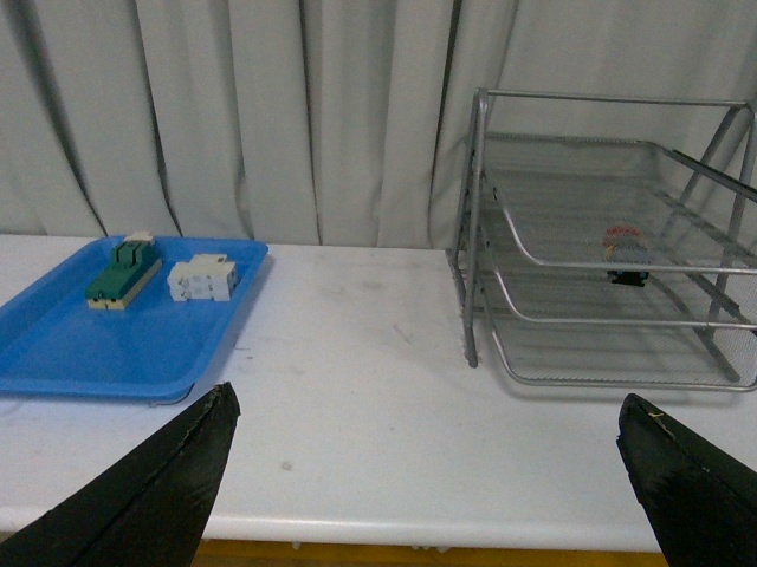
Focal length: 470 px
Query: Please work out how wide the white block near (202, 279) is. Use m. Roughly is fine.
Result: About 0.09 m.
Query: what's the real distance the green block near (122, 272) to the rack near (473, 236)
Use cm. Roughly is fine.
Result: About 44 cm.
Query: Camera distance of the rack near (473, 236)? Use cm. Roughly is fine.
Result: About 51 cm.
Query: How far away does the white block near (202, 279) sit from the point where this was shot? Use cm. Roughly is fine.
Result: About 59 cm.
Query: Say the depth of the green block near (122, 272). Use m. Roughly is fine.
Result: About 0.61 m.
